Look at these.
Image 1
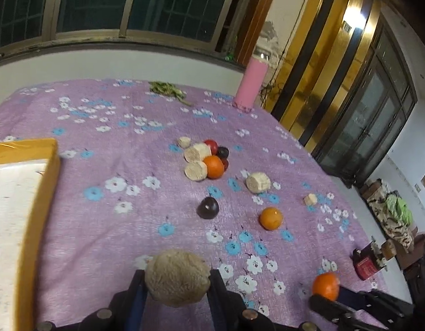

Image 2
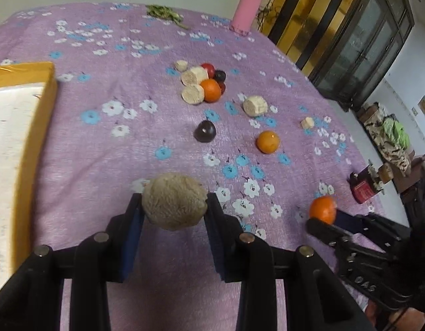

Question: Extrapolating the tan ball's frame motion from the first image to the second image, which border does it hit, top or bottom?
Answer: top

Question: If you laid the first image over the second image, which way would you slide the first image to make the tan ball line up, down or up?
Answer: up

